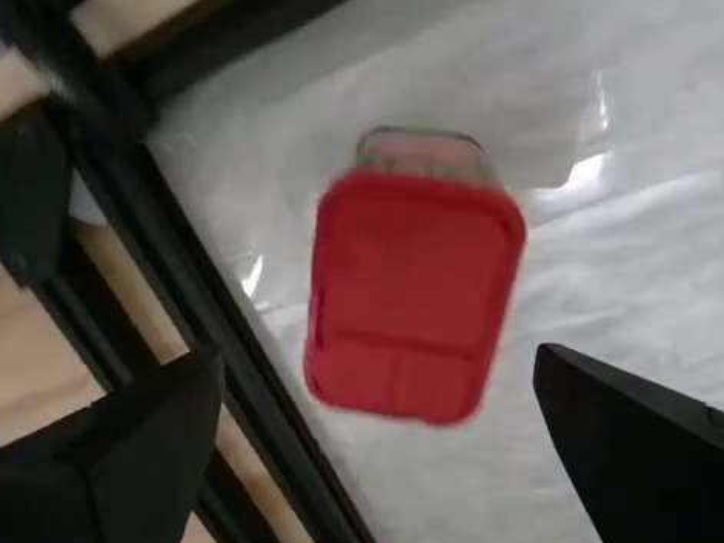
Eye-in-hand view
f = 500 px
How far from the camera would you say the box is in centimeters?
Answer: 11.8
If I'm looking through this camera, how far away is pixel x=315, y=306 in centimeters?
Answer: 12.3
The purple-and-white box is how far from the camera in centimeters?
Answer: Purple-and-white box not visible
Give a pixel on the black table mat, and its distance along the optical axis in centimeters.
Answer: Not visible
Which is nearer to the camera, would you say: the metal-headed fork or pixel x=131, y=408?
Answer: No metal-headed fork in this image
